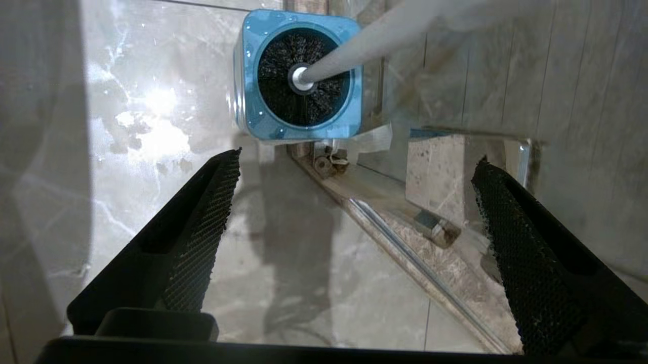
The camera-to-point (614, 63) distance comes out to 56.9 centimeters.
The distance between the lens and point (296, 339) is 50.7 centimeters.
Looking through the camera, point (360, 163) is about 33.4 centimeters away.
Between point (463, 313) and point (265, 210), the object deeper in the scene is point (463, 313).
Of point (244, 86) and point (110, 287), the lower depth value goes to point (110, 287).
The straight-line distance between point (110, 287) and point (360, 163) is 28.3 centimeters.
